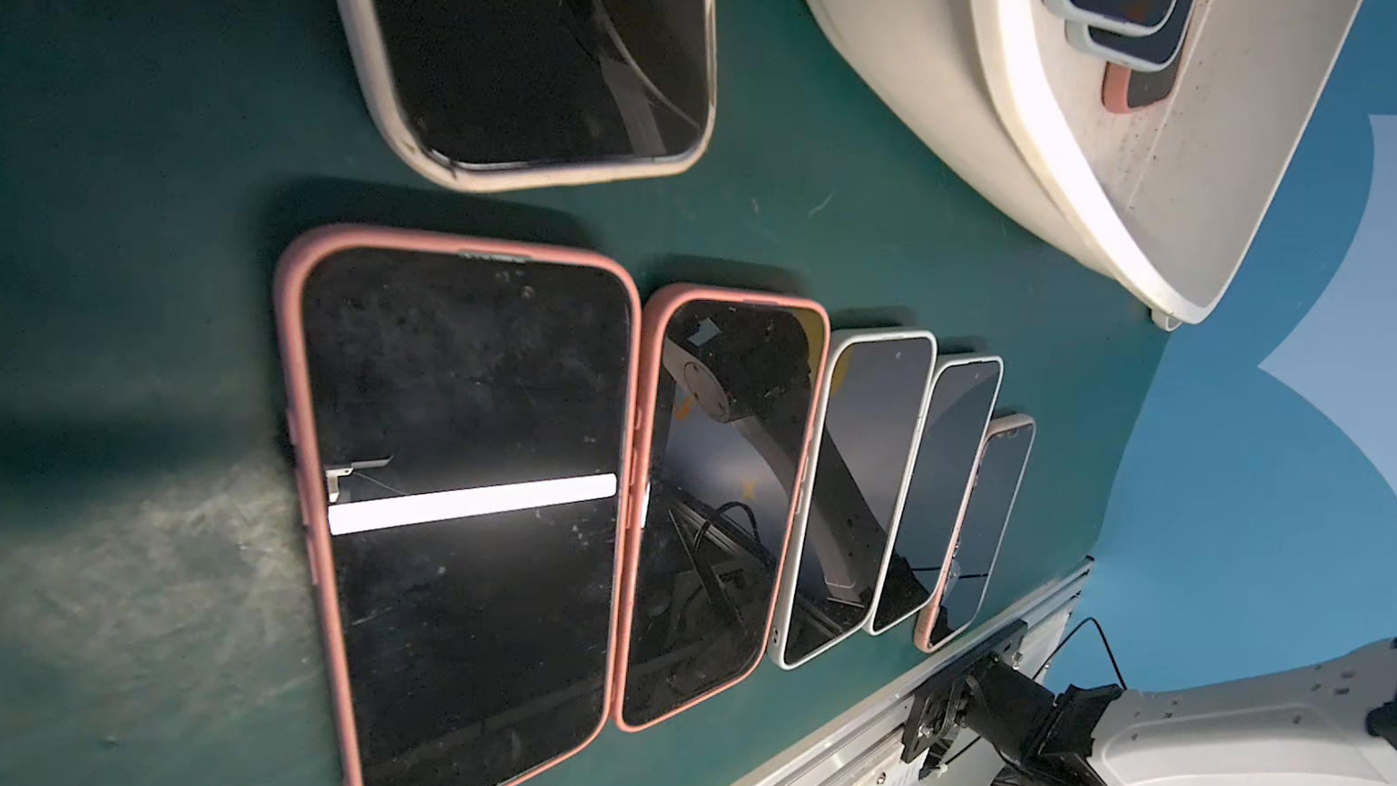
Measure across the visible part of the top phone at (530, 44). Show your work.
Real size ≈ 7.5 cm
Edge pixels: (350, 44), (714, 44)
Size in pixels = 714 - 350 = 364 px
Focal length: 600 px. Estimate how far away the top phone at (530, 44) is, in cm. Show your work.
Distance = focal length × real size / size in pixels = 600 × 7.5 / 364 = 12.4 cm
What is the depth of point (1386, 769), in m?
0.258
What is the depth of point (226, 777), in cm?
13.5
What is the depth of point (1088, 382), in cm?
47.7
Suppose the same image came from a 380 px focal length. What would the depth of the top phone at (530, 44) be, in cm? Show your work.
Distance = focal length × real size / size in pixels = 380 × 7.5 / 364 = 7.8 cm
